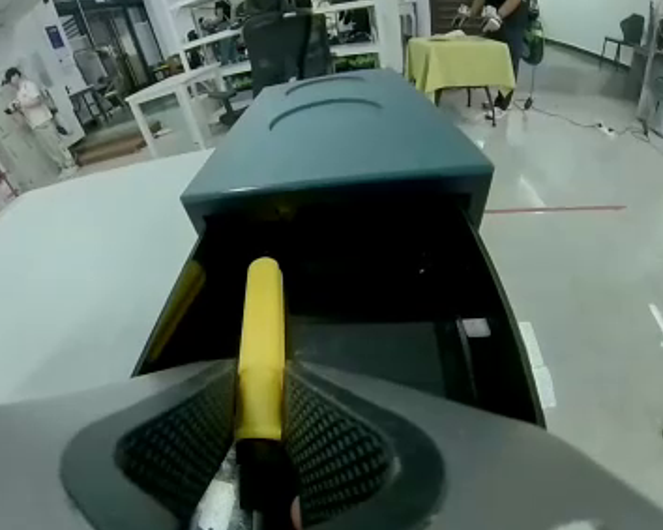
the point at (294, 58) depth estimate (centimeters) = 134
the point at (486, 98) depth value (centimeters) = 251
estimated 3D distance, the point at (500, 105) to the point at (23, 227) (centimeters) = 303
